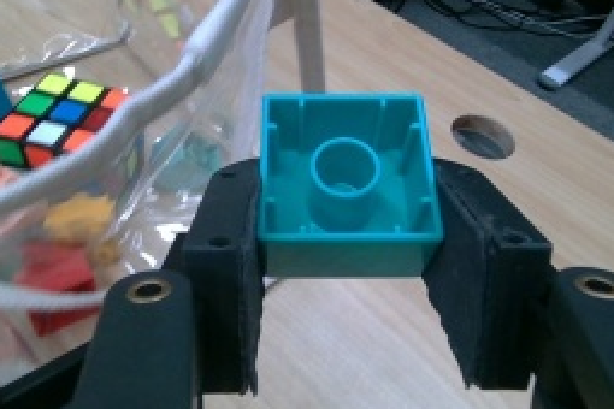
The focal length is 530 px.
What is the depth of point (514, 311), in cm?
7.1
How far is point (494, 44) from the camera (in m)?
1.712
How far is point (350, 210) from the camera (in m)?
0.089
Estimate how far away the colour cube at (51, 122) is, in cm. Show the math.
Real size: about 6.1 cm
Opposite edges: (11, 165), (91, 82)
Size in the image = sqrt((91 - 11)^2 + (165 - 82)^2) = 115 px
Depth = focal length * real size / size in the image = 530 * 6.1 / 115 = 28.1 cm
